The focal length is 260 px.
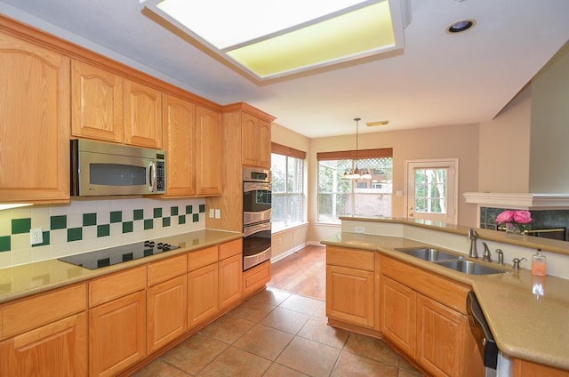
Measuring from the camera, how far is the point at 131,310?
1.97 metres

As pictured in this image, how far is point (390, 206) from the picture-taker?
5.56 m

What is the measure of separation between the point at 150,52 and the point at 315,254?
454 cm

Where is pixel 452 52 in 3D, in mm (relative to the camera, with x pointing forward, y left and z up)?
(2291, -1501, 1214)

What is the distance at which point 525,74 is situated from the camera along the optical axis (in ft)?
8.87

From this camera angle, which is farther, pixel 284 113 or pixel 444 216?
pixel 444 216

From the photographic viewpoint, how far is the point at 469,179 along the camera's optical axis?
15.8 feet

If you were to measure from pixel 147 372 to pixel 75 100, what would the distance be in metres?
2.16

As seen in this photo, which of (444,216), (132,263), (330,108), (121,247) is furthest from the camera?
(444,216)

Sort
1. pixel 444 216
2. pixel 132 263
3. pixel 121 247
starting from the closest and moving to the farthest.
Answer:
pixel 132 263
pixel 121 247
pixel 444 216

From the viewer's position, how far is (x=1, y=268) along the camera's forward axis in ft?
5.81

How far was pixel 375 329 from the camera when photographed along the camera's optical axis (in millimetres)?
2463

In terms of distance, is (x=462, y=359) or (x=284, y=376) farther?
(x=284, y=376)

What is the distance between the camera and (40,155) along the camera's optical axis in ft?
5.61

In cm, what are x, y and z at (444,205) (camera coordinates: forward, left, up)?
(505, -315, -34)

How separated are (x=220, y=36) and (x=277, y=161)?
3657mm

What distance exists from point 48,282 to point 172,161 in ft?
4.58

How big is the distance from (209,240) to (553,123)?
5354 millimetres

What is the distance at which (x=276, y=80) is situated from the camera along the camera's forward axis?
2.84 meters

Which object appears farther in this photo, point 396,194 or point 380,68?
point 396,194

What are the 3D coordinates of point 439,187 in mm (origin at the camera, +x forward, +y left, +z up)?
(5113, -3100, 27)

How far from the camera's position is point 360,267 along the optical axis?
8.25 ft

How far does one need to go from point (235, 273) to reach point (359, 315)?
146 centimetres
